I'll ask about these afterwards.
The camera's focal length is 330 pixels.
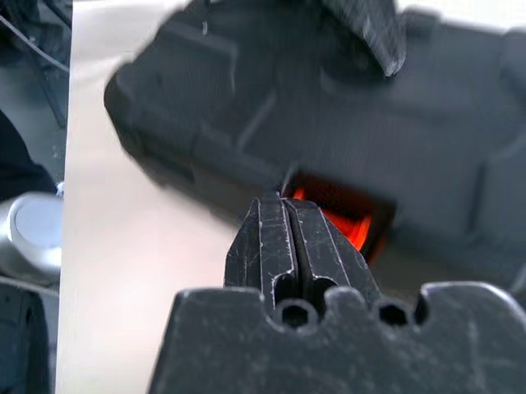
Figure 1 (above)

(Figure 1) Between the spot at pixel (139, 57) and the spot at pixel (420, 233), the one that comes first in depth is the spot at pixel (420, 233).
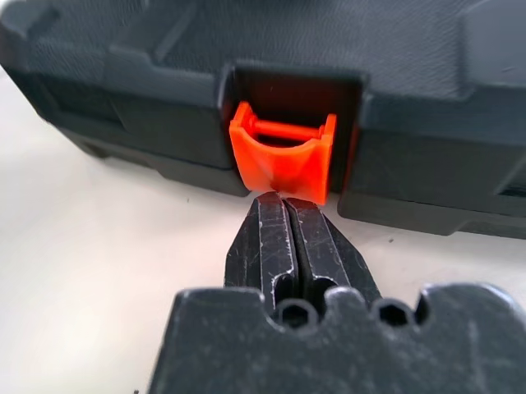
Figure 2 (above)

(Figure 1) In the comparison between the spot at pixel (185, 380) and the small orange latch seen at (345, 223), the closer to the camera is the spot at pixel (185, 380).
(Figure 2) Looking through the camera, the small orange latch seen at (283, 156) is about 7.5 cm away.
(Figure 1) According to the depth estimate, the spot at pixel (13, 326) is 27.9 cm from the camera.
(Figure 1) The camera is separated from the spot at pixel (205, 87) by 14.1 cm.
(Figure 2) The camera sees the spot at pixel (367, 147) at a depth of 7.6 cm.
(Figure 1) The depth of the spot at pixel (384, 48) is 13.7 cm.
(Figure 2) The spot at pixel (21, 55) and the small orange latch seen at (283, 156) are 9.3 cm apart.
